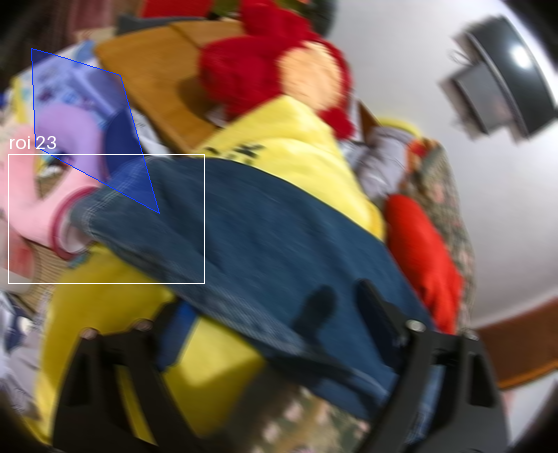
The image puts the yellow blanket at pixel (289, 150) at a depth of 0.177m.
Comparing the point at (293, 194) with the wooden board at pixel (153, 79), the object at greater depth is the wooden board at pixel (153, 79).
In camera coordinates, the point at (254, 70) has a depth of 0.179m.
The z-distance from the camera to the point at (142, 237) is 0.094m.
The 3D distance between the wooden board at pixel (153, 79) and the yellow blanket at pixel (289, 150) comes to 0.205m.
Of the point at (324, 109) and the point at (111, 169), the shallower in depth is the point at (111, 169).
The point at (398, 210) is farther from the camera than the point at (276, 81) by 0.100m.
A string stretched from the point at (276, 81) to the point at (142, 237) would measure 0.204m.
